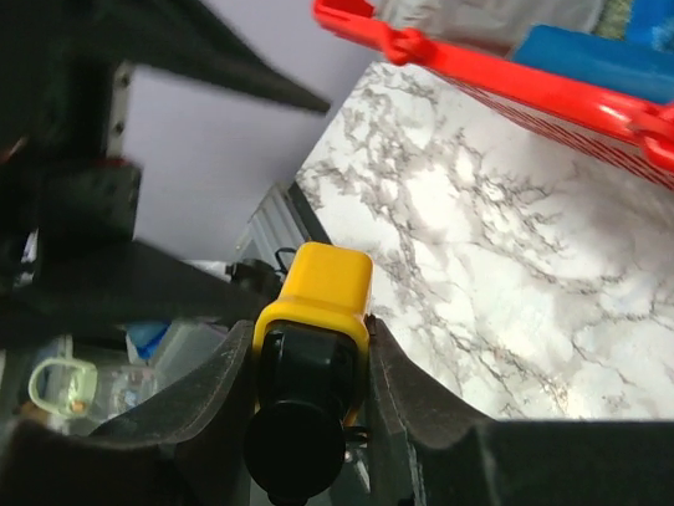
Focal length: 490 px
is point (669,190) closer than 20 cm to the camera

no

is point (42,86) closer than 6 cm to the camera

no

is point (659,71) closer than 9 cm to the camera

no

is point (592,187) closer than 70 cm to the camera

yes

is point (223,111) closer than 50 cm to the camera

no

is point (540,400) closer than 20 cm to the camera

no

